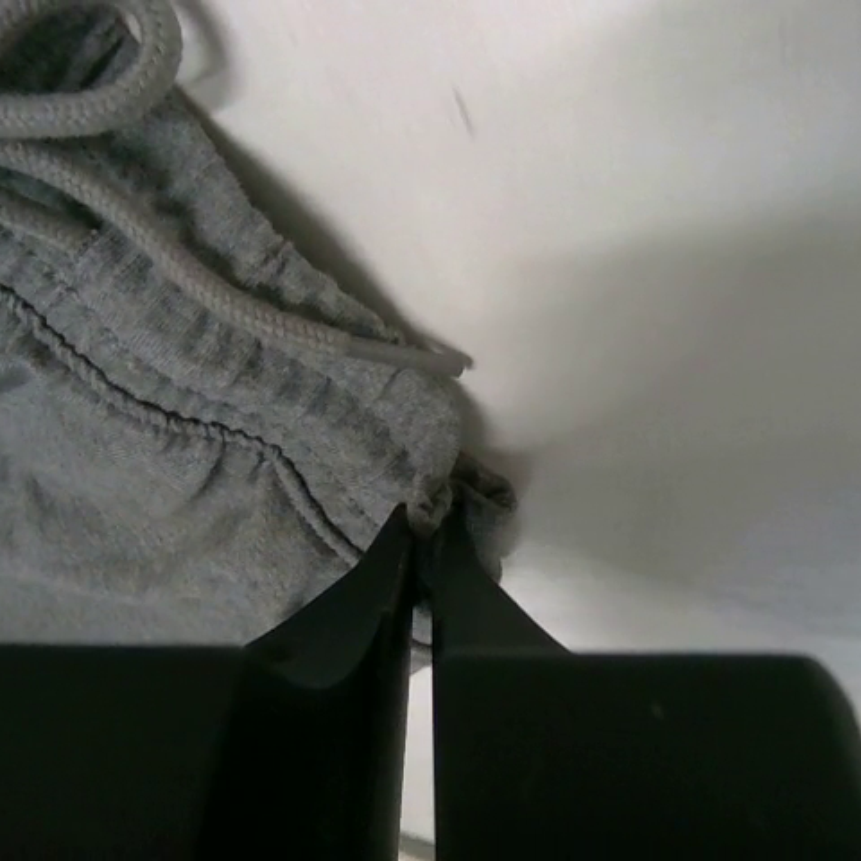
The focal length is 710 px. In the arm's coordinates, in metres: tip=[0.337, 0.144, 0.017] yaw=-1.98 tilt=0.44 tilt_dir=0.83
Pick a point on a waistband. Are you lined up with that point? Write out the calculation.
Waistband: at (469, 492)
Spot straight below the gripper: (445, 494)
Offset right in the image ≈ 0.009 m
Offset up in the image ≈ 0.012 m
Image right, in the arm's axes = (cos(yaw), sin(yaw)) = (cos(-1.98), sin(-1.98)) = (-0.398, -0.917)
Image up, in the arm's axes = (-sin(yaw), cos(yaw)) = (0.917, -0.398)
Move = offset right × image right + offset up × image up = 0.009 × (-0.398, -0.917) + 0.012 × (0.917, -0.398) = (0.007, -0.013) m
Target = tip + move = (0.337, 0.144) + (0.007, -0.013) = (0.344, 0.131) m
Distance to move = √(0.007² + (-0.013)²) = 0.015 m
Lined up (within 0.02 m)? 0.015 < 0.02, so yes
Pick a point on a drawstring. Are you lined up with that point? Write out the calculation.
Drawstring: at (45, 117)
Spot straight below the gripper: (445, 494)
Offset right in the image ≈ -0.060 m
Offset up in the image ≈ 0.076 m
Image right, in the arm's axes = (cos(yaw), sin(yaw)) = (cos(-1.98), sin(-1.98)) = (-0.398, -0.917)
Image up, in the arm's axes = (-sin(yaw), cos(yaw)) = (0.917, -0.398)
Move = offset right × image right + offset up × image up = -0.060 × (-0.398, -0.917) + 0.076 × (0.917, -0.398) = (0.094, 0.025) m
Target = tip + move = (0.337, 0.144) + (0.094, 0.025) = (0.431, 0.169) m
Distance to move = √(0.094² + 0.025²) = 0.097 m
Lined up (within 0.02 m)? 0.097 ≥ 0.02, so no
